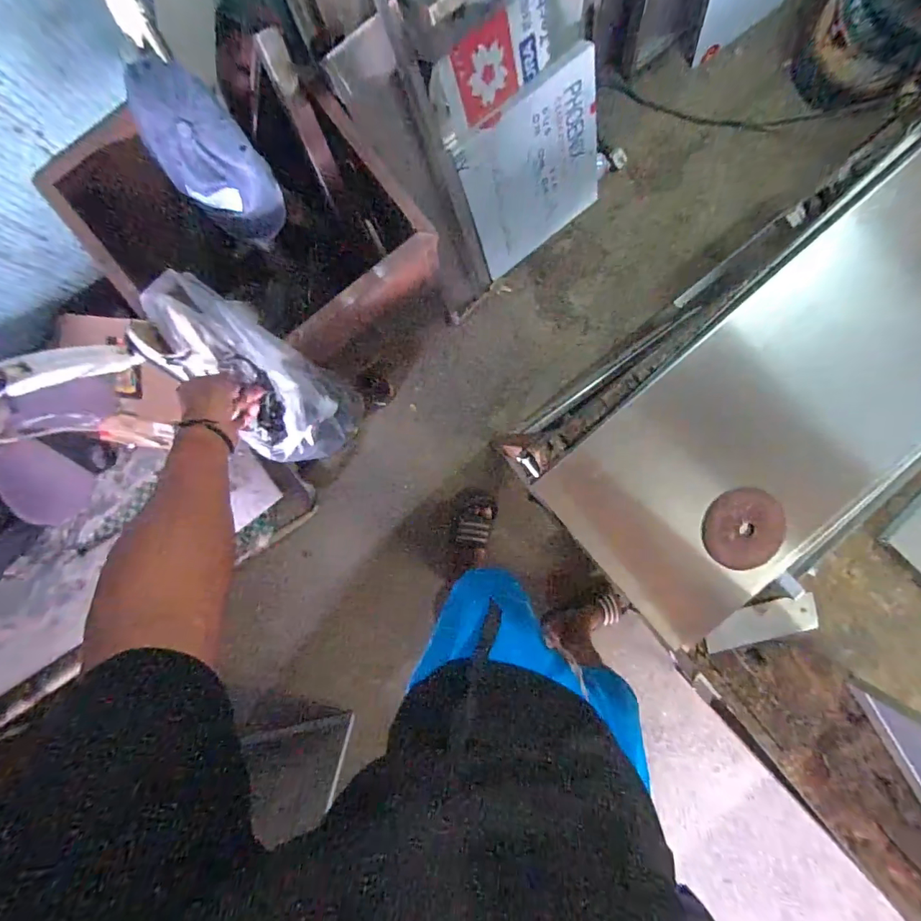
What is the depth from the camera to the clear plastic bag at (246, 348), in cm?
72.0
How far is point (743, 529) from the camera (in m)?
0.495
